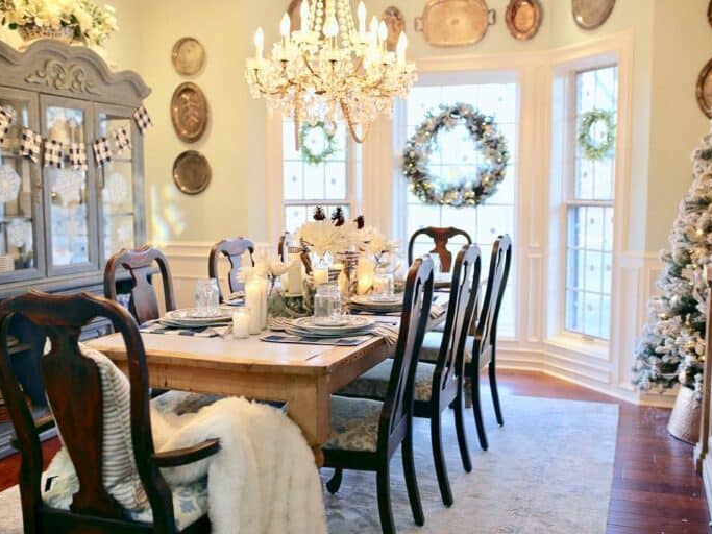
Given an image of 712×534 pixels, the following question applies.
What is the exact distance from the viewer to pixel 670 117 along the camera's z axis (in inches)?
176

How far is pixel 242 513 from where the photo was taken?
6.82 feet

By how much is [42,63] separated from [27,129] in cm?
36

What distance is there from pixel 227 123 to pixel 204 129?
0.65 ft

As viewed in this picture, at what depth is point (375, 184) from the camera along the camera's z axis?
576 centimetres

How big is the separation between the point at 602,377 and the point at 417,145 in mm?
2196

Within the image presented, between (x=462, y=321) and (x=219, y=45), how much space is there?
3208mm

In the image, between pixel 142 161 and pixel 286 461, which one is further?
pixel 142 161

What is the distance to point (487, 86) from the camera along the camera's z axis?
5633 millimetres

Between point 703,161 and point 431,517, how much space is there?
2.37m

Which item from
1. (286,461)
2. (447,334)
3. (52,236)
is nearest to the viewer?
(286,461)

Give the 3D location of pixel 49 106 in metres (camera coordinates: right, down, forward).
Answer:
(-1.66, -0.86, 3.99)

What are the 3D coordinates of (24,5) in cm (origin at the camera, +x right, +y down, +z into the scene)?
(-176, -139, 393)

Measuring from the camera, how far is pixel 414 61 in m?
5.58

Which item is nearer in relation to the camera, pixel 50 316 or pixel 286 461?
pixel 50 316

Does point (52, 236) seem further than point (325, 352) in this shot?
Yes

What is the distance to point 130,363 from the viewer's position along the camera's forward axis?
6.04ft

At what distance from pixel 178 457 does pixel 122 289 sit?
2951 mm

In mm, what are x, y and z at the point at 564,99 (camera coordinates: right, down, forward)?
(1526, -1224, 5357)

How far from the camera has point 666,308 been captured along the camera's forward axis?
400 centimetres

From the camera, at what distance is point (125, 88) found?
453cm

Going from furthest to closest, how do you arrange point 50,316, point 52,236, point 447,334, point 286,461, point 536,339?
point 536,339 → point 52,236 → point 447,334 → point 286,461 → point 50,316

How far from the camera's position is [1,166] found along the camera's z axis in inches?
148
